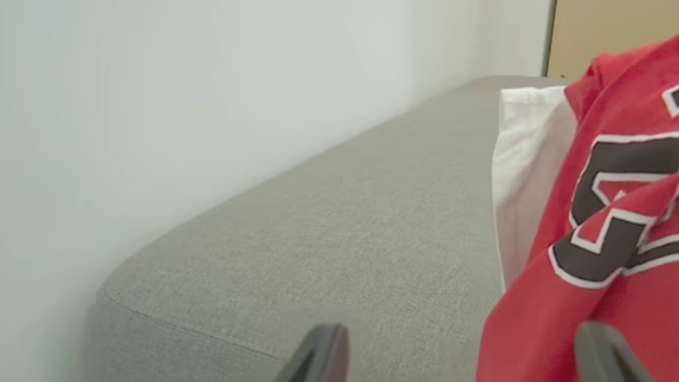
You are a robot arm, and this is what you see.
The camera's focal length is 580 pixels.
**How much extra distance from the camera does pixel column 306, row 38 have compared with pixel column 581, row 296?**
67.7 centimeters

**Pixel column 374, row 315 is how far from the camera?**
46.2 centimeters

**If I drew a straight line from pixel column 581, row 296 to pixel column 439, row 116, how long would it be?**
73.2 centimeters

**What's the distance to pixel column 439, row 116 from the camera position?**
88.0 centimeters

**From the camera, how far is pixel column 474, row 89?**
109.4 centimeters

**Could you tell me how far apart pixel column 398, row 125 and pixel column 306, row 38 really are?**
17.1 centimeters

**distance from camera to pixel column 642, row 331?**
16.3 centimeters

